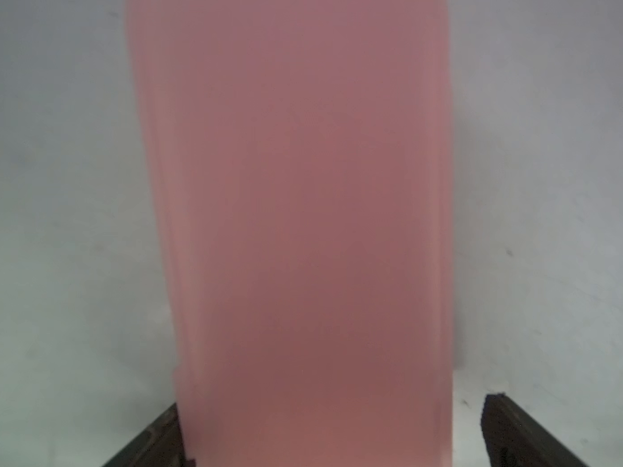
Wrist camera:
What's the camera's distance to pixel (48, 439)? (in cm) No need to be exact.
9
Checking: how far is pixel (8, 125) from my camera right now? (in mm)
80
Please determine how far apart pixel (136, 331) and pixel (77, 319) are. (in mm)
16
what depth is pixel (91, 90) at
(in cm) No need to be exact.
8
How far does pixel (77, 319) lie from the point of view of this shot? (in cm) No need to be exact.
9
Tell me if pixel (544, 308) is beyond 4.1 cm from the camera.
Yep.
